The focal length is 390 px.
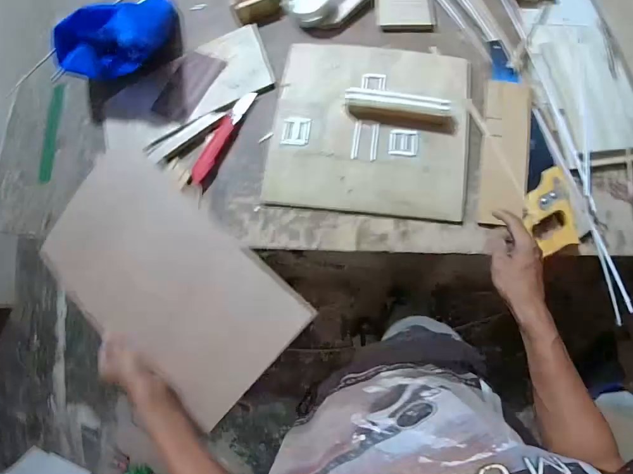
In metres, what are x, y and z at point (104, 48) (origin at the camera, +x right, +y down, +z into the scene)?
(-0.408, -0.339, 0.582)

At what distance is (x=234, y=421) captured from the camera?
1419 millimetres

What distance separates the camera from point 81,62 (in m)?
0.591

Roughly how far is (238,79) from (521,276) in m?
0.584

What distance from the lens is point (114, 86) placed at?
0.720m

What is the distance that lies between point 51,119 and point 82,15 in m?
0.294

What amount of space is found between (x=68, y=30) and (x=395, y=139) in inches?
26.94

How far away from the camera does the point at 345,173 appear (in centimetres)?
62.9

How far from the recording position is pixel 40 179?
73.9 cm

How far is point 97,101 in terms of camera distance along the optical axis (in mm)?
728

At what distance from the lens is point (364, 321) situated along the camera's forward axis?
54.10 inches

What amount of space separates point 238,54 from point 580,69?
0.665m

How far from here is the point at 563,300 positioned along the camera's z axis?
1280mm

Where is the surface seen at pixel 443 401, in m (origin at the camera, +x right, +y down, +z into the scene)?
(0.109, 0.149, 0.315)

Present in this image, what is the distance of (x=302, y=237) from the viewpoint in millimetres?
636

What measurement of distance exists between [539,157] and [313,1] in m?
0.505

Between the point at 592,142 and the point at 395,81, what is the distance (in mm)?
371

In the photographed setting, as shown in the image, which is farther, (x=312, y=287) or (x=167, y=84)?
(x=312, y=287)

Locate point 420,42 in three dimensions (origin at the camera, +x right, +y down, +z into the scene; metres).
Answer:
(0.181, -0.364, 0.641)
